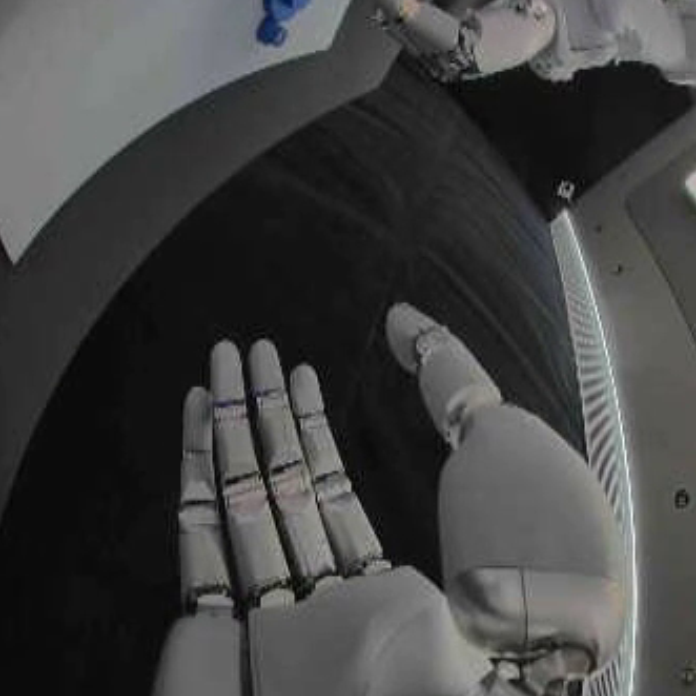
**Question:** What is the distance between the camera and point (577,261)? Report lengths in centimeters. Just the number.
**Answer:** 202.7

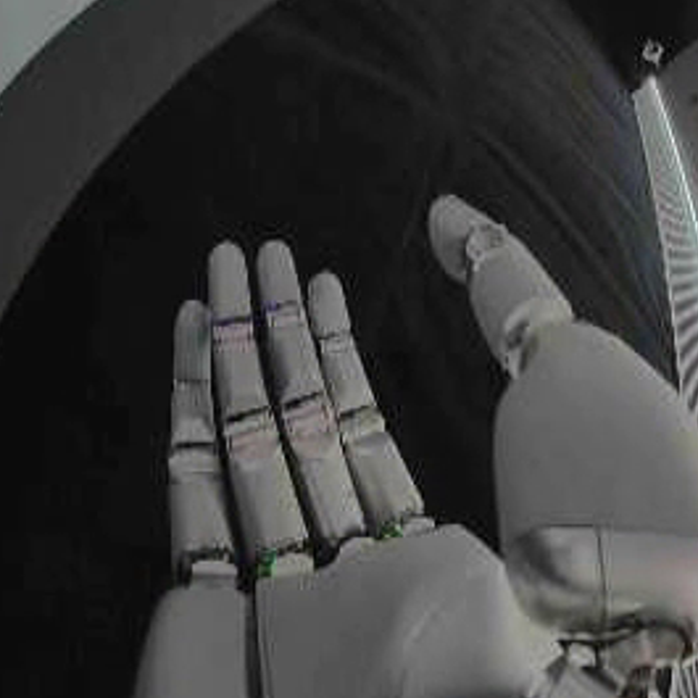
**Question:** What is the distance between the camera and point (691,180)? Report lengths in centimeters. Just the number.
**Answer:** 137.6

